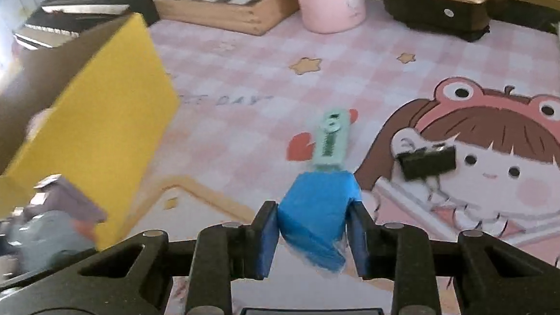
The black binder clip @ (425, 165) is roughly 2.2 centimeters across.
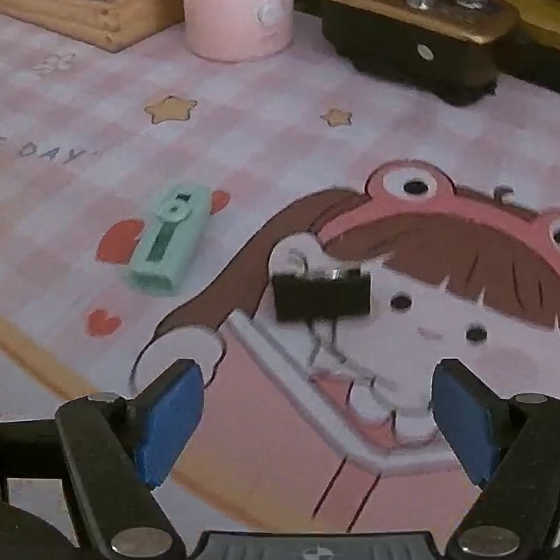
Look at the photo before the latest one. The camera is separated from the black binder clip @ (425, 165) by 24.9 centimeters.
